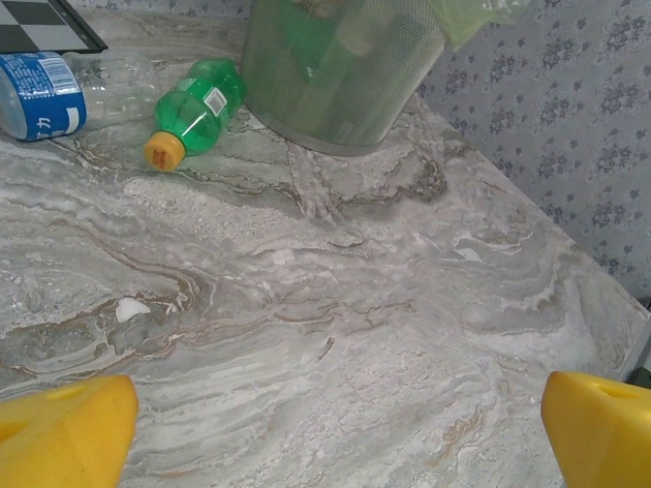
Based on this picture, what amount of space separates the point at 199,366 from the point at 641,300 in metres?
0.671

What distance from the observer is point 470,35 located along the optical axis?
0.413m

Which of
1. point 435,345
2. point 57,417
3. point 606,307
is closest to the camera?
point 57,417

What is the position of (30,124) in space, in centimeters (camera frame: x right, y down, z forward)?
(-22.8, -9.2, 31.2)

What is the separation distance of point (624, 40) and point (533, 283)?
0.375 metres

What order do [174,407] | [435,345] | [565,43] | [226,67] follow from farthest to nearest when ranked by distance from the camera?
[565,43], [226,67], [435,345], [174,407]

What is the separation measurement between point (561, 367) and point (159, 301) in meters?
0.394

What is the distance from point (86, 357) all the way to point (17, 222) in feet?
0.390

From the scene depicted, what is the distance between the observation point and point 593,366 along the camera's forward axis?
433 mm

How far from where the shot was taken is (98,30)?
47.7 centimetres

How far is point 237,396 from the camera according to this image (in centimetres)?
27.5

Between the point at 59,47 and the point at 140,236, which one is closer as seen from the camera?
the point at 140,236

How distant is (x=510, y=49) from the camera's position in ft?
2.171

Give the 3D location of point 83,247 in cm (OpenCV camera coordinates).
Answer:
(-17.9, 0.3, 30.0)

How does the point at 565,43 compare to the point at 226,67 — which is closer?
the point at 226,67

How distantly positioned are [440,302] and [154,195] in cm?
28.9

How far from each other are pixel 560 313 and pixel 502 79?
0.424 m

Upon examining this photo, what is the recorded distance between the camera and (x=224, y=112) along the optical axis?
392 mm

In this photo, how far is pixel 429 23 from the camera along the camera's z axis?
37.8cm

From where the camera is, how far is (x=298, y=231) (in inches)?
15.52

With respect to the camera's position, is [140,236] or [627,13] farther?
[627,13]

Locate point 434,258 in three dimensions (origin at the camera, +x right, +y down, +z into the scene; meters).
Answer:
(0.120, 0.017, 0.445)

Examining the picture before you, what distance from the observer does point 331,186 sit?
1.497 feet
